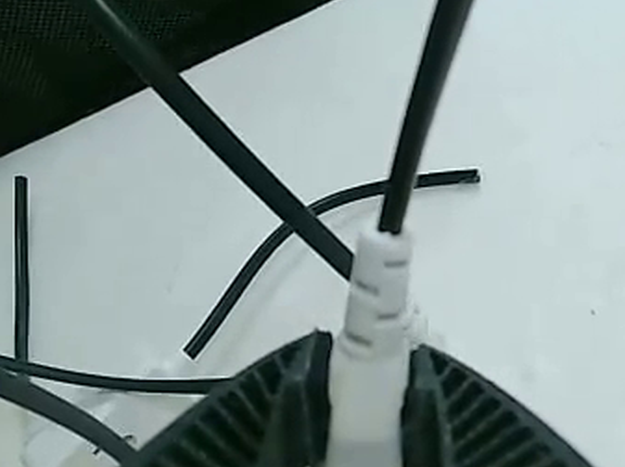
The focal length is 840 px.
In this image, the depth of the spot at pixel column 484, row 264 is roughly 10 inches.
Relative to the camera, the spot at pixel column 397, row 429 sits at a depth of 5 inches.
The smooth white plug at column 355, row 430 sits 5 inches from the camera.
